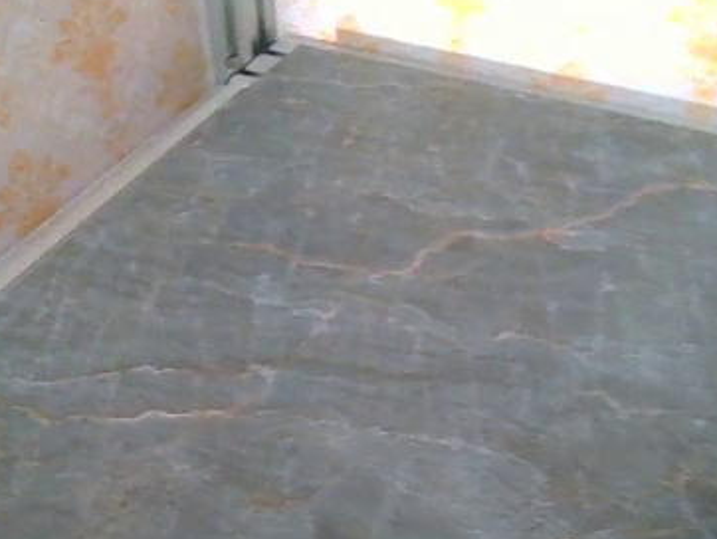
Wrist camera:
I'm trying to tell which is farther from the camera, the point at (347, 193) or the point at (68, 163).
[1] the point at (68, 163) [2] the point at (347, 193)
1
nearer the camera? the point at (391, 236) or the point at (410, 80)
[1] the point at (410, 80) [2] the point at (391, 236)
2
Tell me how far into the scene the point at (601, 419) sits, measured from the camera.
[1] 76 millimetres [2] 143 millimetres [3] 267 millimetres [4] 41 millimetres
3
